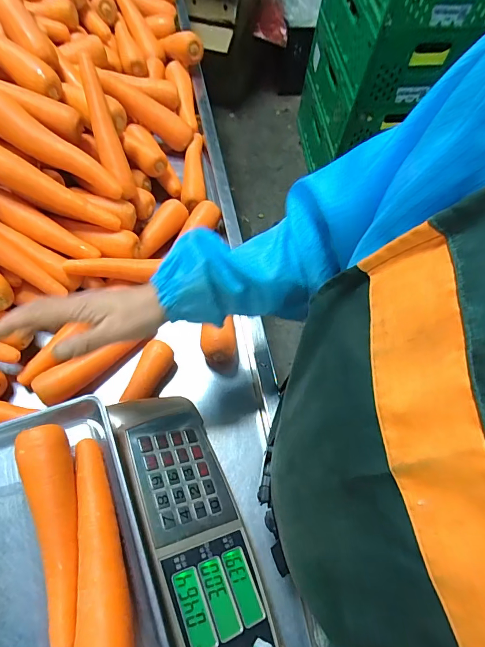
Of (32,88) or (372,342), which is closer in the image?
(372,342)

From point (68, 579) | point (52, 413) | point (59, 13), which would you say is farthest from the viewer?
point (59, 13)

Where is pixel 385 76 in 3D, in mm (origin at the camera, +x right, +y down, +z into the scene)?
(438, -741, 1353)

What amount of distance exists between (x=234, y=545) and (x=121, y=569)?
14.2 centimetres

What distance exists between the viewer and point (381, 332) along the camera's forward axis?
0.22 metres

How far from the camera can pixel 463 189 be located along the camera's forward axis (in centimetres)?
21.1

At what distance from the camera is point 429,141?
9.80 inches

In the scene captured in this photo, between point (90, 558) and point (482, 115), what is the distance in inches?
14.69

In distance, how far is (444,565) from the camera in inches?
6.45

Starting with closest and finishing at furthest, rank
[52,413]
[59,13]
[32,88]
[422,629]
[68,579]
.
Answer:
1. [422,629]
2. [68,579]
3. [52,413]
4. [32,88]
5. [59,13]

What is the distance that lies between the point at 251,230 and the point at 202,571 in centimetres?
153.3

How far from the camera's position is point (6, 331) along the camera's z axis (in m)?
0.31

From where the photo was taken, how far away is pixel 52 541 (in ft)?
0.91

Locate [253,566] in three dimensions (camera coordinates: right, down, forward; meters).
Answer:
(0.011, 0.271, 0.380)

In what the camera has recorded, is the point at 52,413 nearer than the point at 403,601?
No

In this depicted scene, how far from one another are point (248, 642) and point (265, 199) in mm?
1696

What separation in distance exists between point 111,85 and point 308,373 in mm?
668

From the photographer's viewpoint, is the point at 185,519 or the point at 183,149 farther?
the point at 183,149

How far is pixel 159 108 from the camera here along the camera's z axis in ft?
2.42

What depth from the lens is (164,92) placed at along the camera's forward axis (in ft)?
2.50

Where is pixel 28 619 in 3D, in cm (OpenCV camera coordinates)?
(-18.3, 25.4, 27.5)

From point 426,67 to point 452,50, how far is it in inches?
2.77

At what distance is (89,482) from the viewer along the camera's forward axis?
31.1 cm
